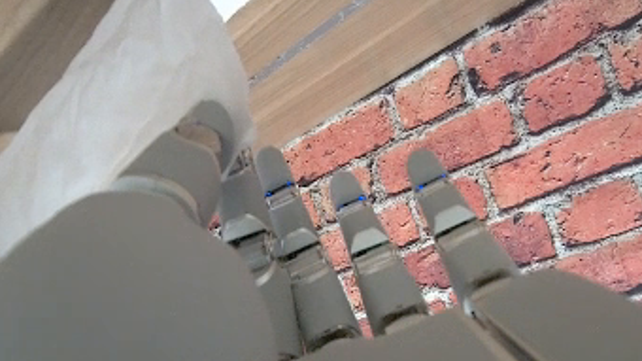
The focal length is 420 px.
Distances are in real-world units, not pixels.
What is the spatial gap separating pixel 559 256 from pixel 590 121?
14.9 cm

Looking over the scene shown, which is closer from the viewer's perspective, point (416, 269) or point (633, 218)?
point (633, 218)

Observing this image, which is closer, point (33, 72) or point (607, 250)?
point (33, 72)

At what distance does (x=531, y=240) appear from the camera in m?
0.56

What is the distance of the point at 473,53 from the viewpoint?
0.57 meters

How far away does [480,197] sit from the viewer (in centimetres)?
57.5

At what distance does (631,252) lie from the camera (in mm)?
517

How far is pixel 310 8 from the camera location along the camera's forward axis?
318mm

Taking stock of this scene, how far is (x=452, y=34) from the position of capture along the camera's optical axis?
0.54m

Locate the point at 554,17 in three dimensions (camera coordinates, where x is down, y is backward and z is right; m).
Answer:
(-0.167, -0.538, 0.267)

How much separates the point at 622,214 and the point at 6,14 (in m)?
0.60

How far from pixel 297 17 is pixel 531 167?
373 mm

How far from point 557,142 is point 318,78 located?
0.30 meters

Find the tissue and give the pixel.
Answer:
[125, 82]

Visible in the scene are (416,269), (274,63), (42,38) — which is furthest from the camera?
(416,269)

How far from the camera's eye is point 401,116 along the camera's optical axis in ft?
1.99

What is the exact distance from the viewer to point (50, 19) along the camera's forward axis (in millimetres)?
206

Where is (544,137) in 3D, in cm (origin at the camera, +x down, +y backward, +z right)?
(-4.4, -54.6, 27.0)
